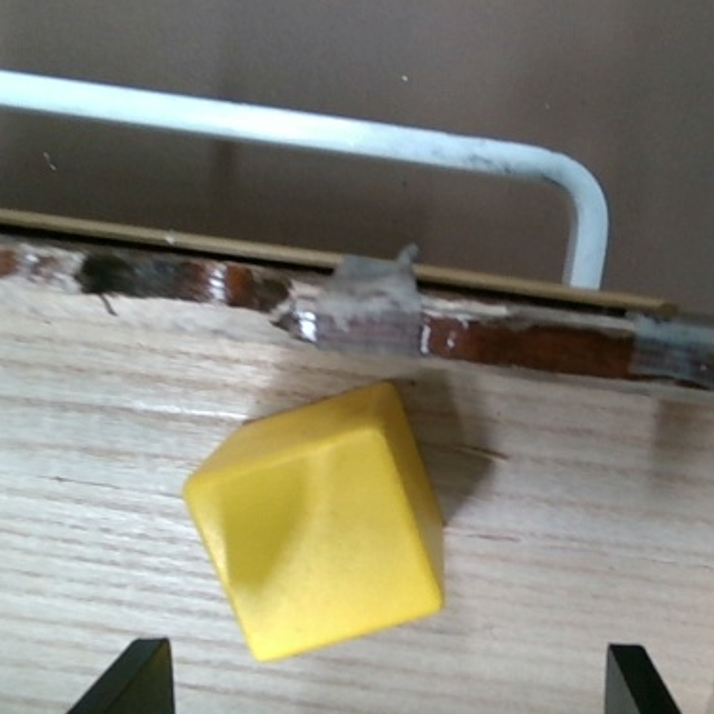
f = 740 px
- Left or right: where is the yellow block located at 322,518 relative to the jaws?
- left
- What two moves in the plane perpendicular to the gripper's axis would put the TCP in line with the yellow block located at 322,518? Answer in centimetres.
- left: 1.7 centimetres, then up: 3.0 centimetres
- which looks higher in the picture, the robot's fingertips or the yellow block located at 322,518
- the yellow block located at 322,518
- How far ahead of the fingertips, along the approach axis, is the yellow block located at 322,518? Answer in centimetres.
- 0.9 centimetres
